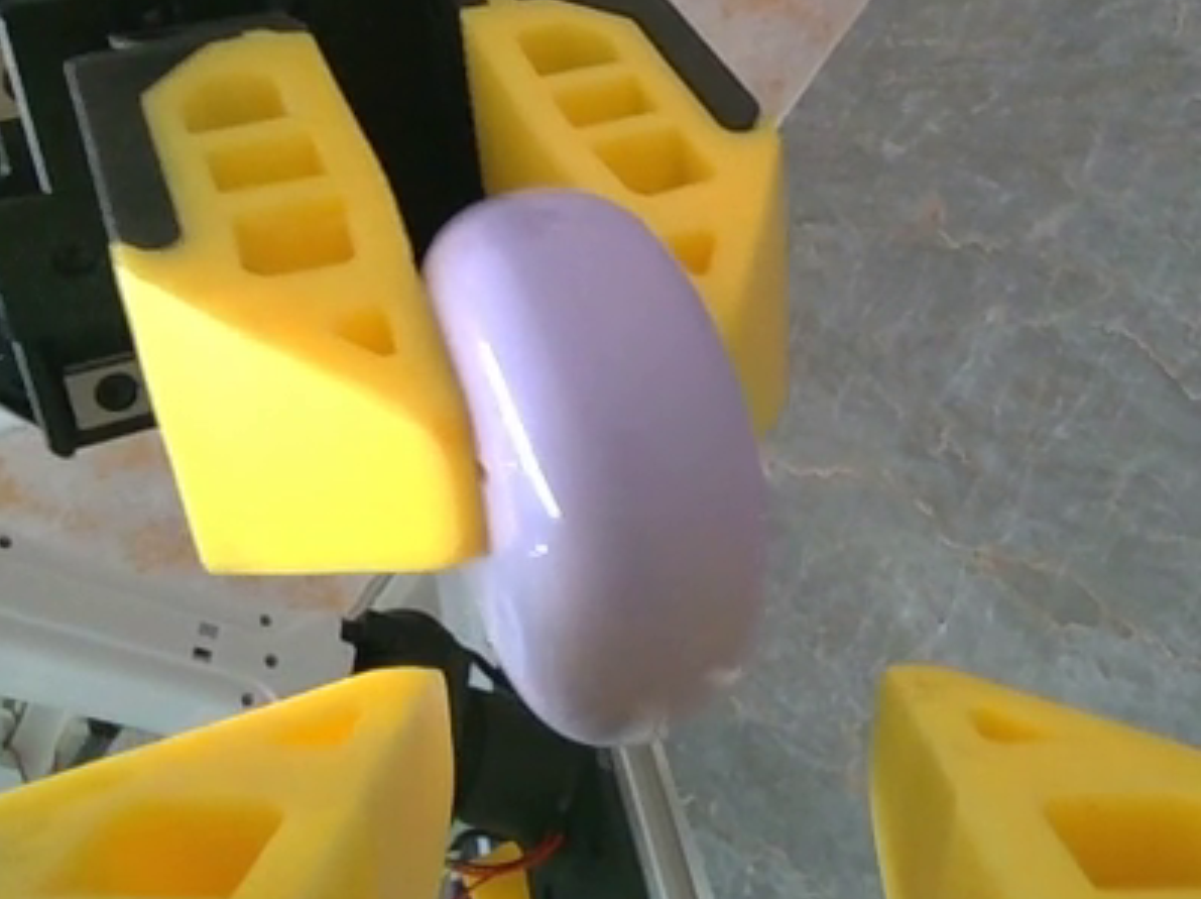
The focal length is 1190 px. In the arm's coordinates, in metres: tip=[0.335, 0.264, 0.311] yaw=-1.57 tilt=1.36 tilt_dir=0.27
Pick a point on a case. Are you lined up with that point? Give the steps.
Case: pixel (600, 452)
Going straight down, the gripper lands at: (661, 719)
Gap right in the image: about 0.014 m (as if seen from straight overhead; perspective puts the point's pixel left of the landing spot)
Gap up in the image: about 0.011 m
Image right, in the arm's axes = (cos(yaw), sin(yaw)) = (cos(-1.57), sin(-1.57)) = (0.001, -1.000)
Image up, in the arm's axes = (-sin(yaw), cos(yaw)) = (1.000, 0.001)
Move = gap right * image right + gap up * image up = 0.014 * (0.001, -1.000) + 0.011 * (1.000, 0.001) = (0.011, -0.014) m
Goal = tip + move = (0.335, 0.264) + (0.011, -0.014) = (0.346, 0.250) m
Length of the move = sqrt(0.011^2 + (-0.014)^2) = 0.018 m
Lined up (within 0.02 m)? 0.018 < 0.02, so yes
